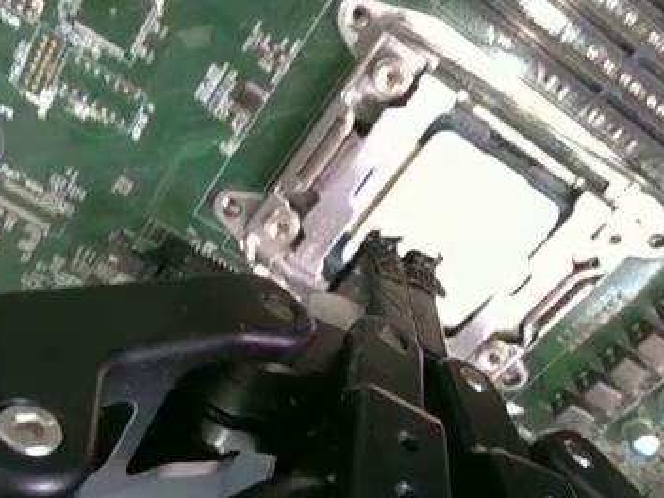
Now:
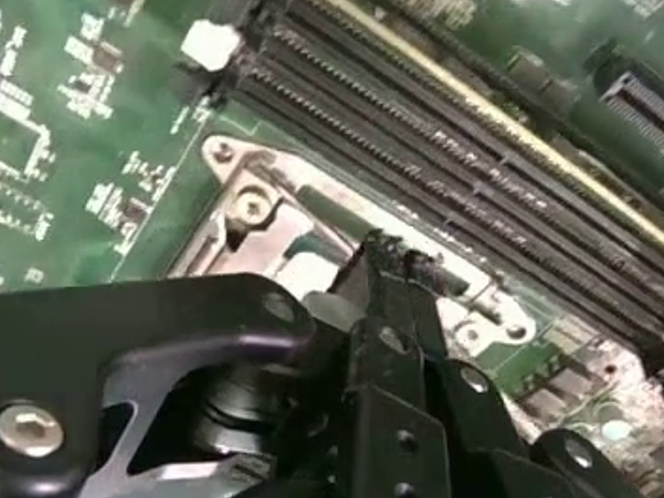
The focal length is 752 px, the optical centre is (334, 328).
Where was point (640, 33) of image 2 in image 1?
out of view
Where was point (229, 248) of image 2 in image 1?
[356, 133]
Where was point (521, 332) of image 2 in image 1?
[661, 242]
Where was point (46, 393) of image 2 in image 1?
on the gripper
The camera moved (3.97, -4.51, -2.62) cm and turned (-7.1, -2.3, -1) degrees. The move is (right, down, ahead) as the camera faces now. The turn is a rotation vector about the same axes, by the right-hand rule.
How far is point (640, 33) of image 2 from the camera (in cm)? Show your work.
In image 1: out of view, so can't triangulate
Depth by eye ≈ 15.3 cm
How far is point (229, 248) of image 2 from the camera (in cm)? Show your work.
In image 1: (356, 133)
Lens distortion: small
With the camera's turn undone = (356, 133) rotated by (7.1, 2.3, 1) degrees = (392, 30)
Shift in y = 30 - 248 = -218 px
Pixels from centre = 30 - 328 = -298 px
Depth = (focal length * move down - pixels from centre * move ahead) / shift = (752 * (-4.51) - (-298) * (-2.62)) / (-218) = (-3391.52 - 780.76) / (-218) = -4172.28 / (-218) = 19.1 cm
